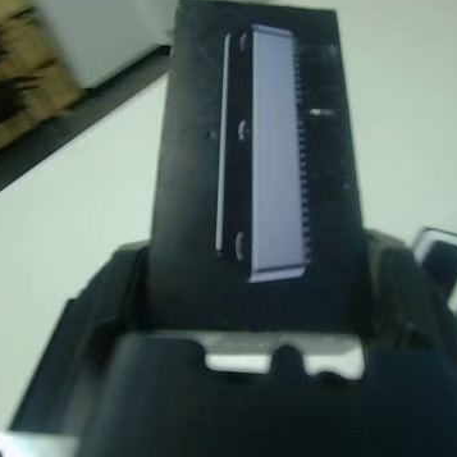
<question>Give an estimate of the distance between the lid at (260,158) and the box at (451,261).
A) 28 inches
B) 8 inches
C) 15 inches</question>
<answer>B)</answer>
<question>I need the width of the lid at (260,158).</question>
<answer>2 inches</answer>
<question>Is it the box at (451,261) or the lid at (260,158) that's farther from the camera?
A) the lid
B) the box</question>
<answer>B)</answer>
